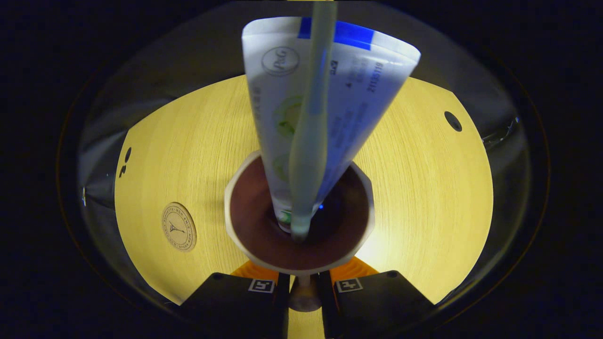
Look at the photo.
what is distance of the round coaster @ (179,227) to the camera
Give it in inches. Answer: Around 6.2 inches.
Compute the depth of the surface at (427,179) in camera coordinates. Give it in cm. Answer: Roughly 15.8 centimetres.
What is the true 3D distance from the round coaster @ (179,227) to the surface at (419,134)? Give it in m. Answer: Close to 0.403 metres.
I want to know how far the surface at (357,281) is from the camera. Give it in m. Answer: It's about 0.062 metres away.
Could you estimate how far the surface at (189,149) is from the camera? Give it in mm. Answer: Its depth is about 189 millimetres.
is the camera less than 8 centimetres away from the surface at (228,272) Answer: no
